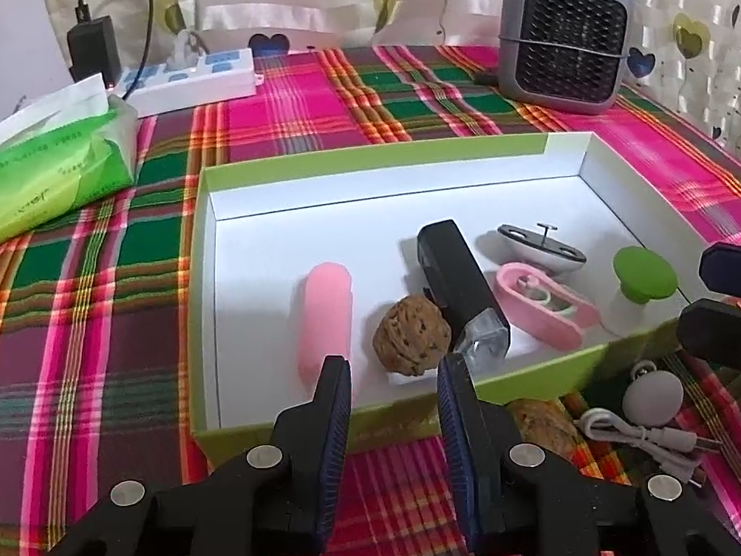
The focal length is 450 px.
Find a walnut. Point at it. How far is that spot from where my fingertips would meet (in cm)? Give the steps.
Where the fingertips would meet: at (391, 369), depth ≈ 13.1 cm
Walnut: at (411, 338), depth ≈ 15.9 cm
Ahead = object depth - fingertip depth = 15.9 - 13.1 = 2.8 cm
Right of the fingertips ≈ 0.7 cm
Down from the fingertips ≈ -0.4 cm
Distance = √(ahead² + right² + down²) = √(2.8² + 0.7² + (-0.4)²) = 2.9 cm
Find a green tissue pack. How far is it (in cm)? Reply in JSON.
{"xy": [66, 151], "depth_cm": 23.3}
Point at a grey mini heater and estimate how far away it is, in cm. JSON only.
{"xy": [567, 21], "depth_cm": 32.9}
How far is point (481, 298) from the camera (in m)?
0.17
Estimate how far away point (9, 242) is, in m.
0.22
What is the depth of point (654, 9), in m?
0.48
